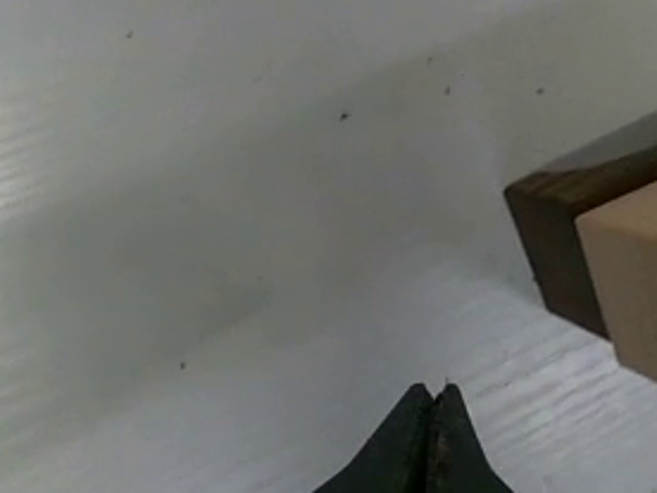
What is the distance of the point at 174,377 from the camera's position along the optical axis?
179 millimetres

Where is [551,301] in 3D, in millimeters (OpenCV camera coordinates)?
(46, 11, 190)

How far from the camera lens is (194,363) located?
17.9 cm

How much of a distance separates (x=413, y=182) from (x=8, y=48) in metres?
0.074

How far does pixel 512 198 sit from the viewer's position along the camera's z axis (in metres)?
0.186

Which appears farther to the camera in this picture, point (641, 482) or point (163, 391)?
point (641, 482)

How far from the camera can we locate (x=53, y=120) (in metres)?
0.168

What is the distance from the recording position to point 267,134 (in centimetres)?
17.6

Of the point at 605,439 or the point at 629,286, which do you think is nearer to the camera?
the point at 629,286

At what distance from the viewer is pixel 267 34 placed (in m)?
0.174

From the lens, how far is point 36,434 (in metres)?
0.175

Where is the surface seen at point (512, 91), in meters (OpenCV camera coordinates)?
(0.037, -0.031, 0.186)

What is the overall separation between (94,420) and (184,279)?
1.19 inches

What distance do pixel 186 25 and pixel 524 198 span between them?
69 mm

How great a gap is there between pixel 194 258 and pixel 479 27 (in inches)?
2.77

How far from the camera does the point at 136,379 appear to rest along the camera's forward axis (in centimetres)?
17.7

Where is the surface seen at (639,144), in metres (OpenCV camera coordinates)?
(0.066, -0.022, 0.194)

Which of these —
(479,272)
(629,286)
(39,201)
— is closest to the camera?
(629,286)

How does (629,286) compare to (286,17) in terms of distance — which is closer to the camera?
(629,286)

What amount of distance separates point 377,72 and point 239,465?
0.080 meters

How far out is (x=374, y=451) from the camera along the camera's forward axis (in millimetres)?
113

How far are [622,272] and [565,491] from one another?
7.3cm

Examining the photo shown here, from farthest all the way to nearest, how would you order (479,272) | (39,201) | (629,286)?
(479,272), (39,201), (629,286)
